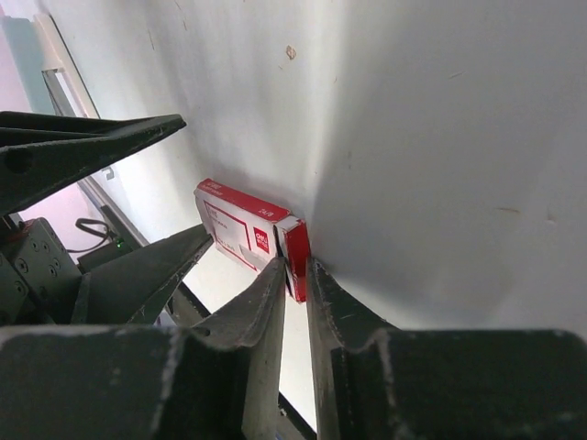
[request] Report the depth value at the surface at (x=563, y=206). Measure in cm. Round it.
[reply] 7 centimeters
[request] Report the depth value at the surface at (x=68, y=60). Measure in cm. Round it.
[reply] 31 centimeters
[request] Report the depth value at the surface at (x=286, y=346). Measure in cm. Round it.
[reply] 22 centimeters
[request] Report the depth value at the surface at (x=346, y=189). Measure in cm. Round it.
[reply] 11 centimeters
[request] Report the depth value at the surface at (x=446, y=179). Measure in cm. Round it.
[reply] 9 centimeters
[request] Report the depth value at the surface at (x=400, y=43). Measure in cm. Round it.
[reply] 8 centimeters
